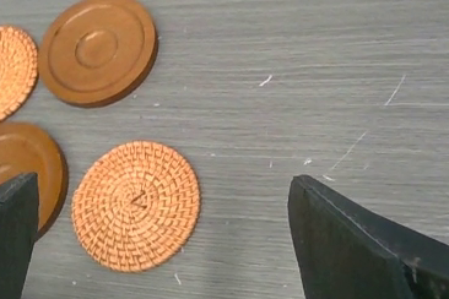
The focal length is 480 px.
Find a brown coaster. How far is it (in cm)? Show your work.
Location: (135, 202)
Opposite edges: (99, 262), (173, 151)
Size in pixels = sqrt((173 - 99)^2 + (262 - 151)^2) = 133 px
True size ≈ 9.7 cm
Distance = focal length * true size / size in pixels = 480 * 9.7 / 133 = 35.0 cm
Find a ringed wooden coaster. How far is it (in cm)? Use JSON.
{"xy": [97, 52], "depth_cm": 42.0}
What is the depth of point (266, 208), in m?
0.334
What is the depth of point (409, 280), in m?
0.074
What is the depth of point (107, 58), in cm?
41.5
